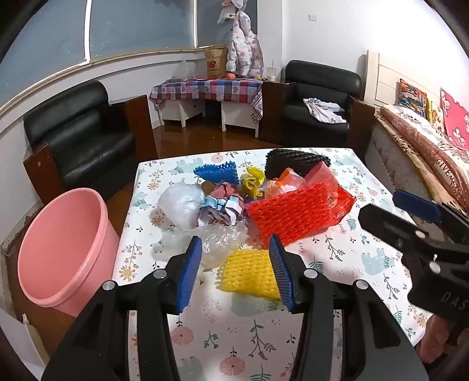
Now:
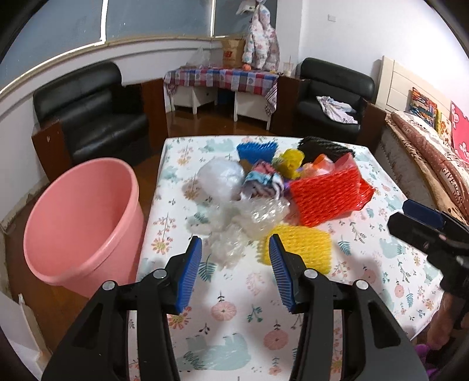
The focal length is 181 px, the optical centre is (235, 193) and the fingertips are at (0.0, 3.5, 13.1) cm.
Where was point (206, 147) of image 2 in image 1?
[176, 168]
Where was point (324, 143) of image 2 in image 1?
[292, 154]
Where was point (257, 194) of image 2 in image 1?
[214, 219]
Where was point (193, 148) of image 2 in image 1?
[163, 171]
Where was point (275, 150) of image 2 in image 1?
[235, 170]
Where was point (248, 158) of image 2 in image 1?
[210, 180]
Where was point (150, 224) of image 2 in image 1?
[119, 252]
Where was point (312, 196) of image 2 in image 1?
[273, 218]
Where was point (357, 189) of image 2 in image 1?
[331, 202]
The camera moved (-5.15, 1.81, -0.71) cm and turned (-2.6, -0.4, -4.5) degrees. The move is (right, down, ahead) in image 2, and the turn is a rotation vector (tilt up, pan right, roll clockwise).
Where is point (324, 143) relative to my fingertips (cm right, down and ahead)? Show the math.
Match in image 1: (292, 154)
Lens distortion: too large to triangulate
Depth ≈ 26.0 cm
Right of the camera ≈ 14.4 cm
Down from the camera ≈ -8.0 cm
From the fingertips = (right, down, depth) - fingertips = (14.4, -8.0, 26.0) - (0.0, 3.5, 13.1) = (14.4, -11.5, 12.9) cm
Between the fingers? no
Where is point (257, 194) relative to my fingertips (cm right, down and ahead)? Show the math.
Match in image 1: (214, 219)
Lens distortion: small
With the camera's turn undone = (214, 219) rotated by (2.6, 0.4, 4.5) degrees = (214, 209)
Parallax in x = 214 - 257 = -43 px
Pixels from centre = 214 - 235 = -21 px
Depth = (focal length · move right - pixels from centre · move ahead) / parallax = (181 · (-5.15) - (-21) · (-0.71)) / (-43) = (-932.15 - 14.91) / (-43) = -947.06 / (-43) = 22.0 cm
Right of the camera = (x - centre x) · depth / focal length = (257 - 235) · 22.0 / 181 = 2.7 cm
Down from the camera = (y - centre y) · depth / focal length = (194 - 193) · 22.0 / 181 = 0.1 cm
From the fingertips = (right, down, depth) - fingertips = (2.7, 0.1, 22.0) - (0.0, 3.5, 13.1) = (2.7, -3.4, 8.9) cm
Between the fingers? no
